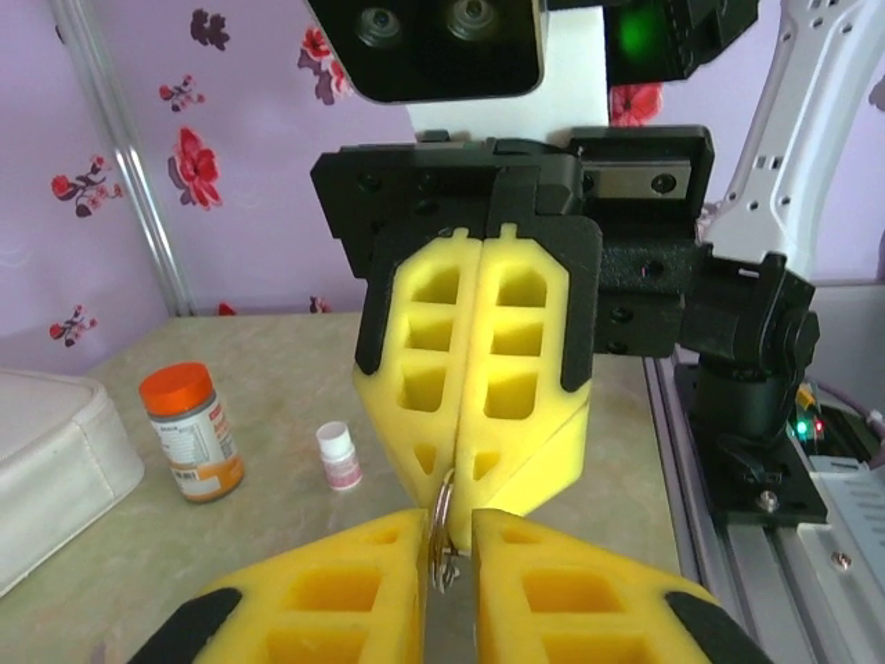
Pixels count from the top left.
- Please tell me the depth of the orange-capped plastic bottle as seen from the camera.
- ~0.416 m.
- What is the length of the orange-capped plastic bottle at its widest or tallest, whichever is longer?
- ~0.115 m.
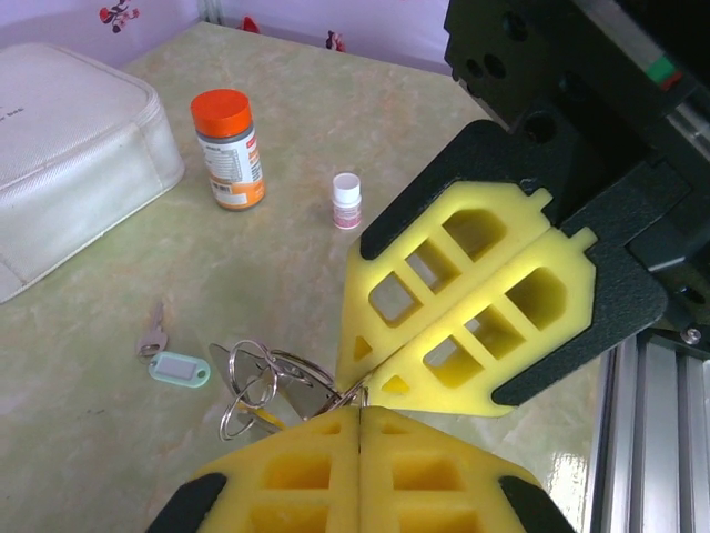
- Please tell me the depth of the orange-capped bottle as seen from the camera.
- ~0.381 m.
- What is the length of the orange-capped bottle at its widest or tallest, whichever is longer?
- ~0.113 m.
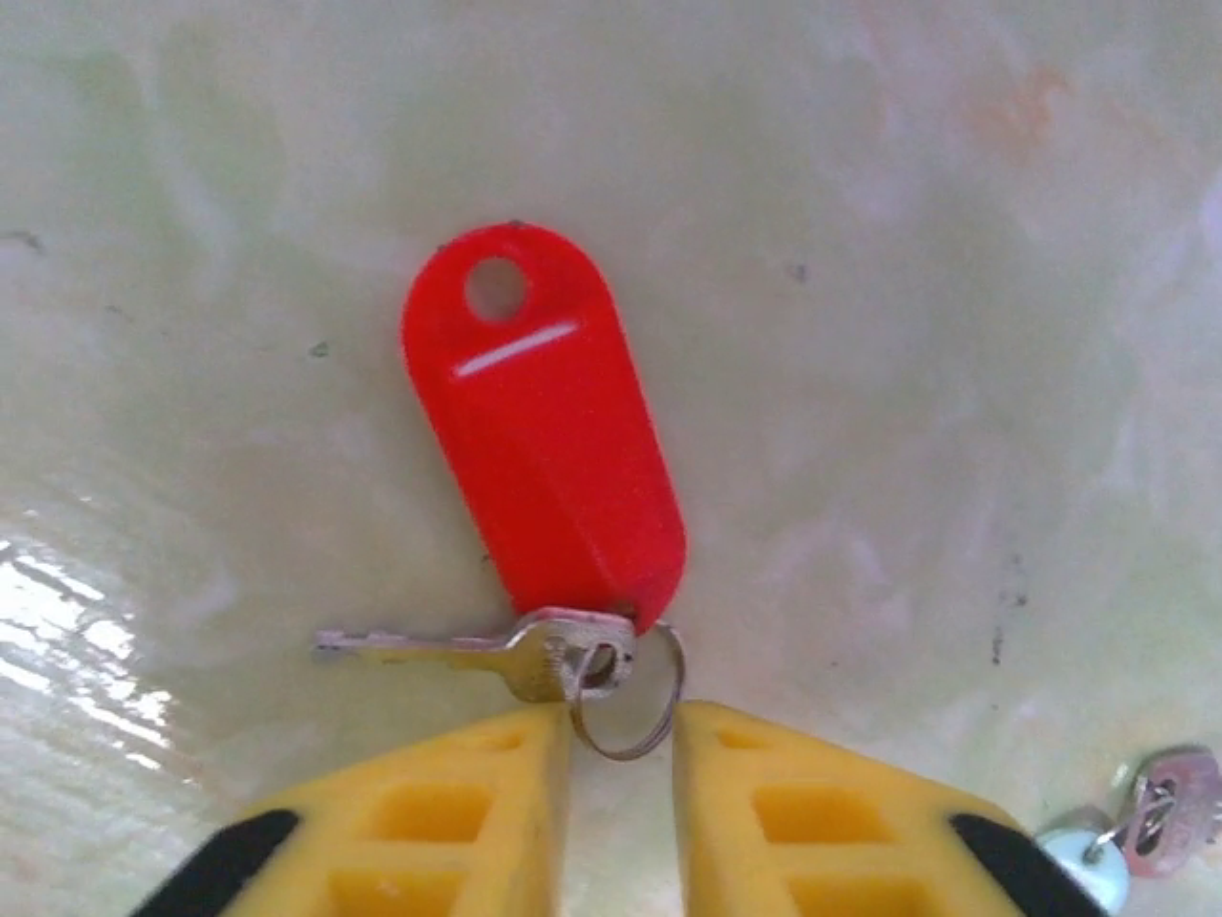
- Please tell me the depth of the red key tag as seen from the camera.
- ~0.073 m.
- What is the length of the red key tag at its widest or tallest, whichever is longer?
- ~0.042 m.
